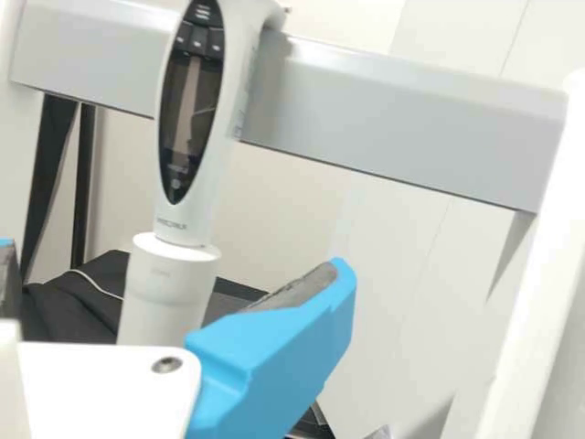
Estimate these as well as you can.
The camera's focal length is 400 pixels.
3D dist the pipette at pixel (x=188, y=120) to the point at (x=516, y=264):
5.8 inches
the point at (x=10, y=230) → the point at (x=398, y=376) length:
11.4 inches
straight-line distance the point at (x=349, y=167) to the point at (x=388, y=240):
7.9 inches
estimated depth of the pipette at pixel (x=188, y=120):
6.1 inches
